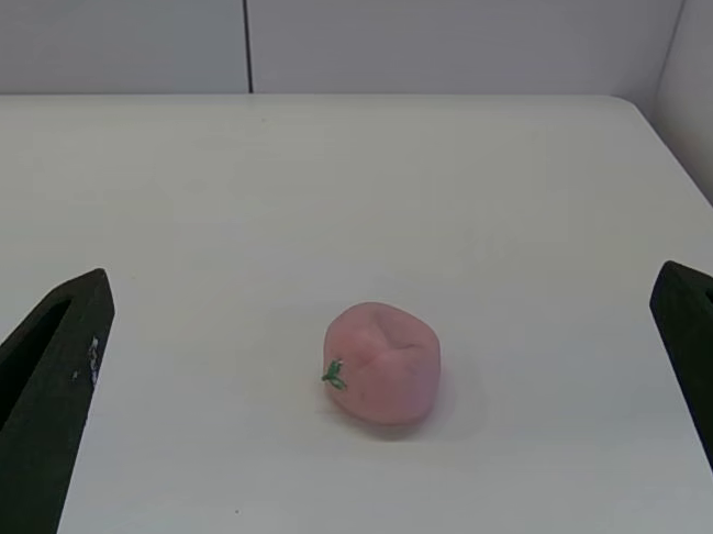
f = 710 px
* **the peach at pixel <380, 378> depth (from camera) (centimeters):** 30.8
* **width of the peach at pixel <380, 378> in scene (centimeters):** 5.3
